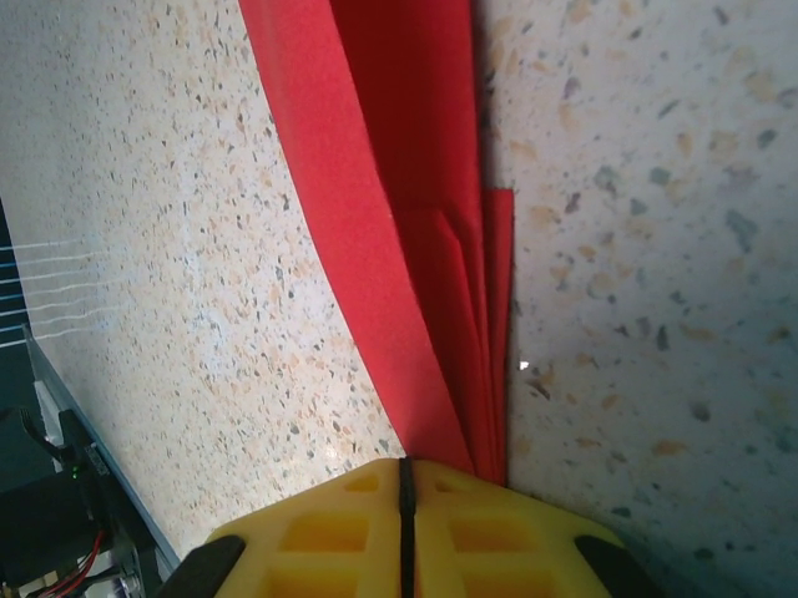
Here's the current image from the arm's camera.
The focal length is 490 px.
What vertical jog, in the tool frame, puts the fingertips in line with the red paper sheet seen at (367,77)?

up 7.0 cm

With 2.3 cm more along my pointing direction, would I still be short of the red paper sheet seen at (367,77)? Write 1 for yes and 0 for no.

0

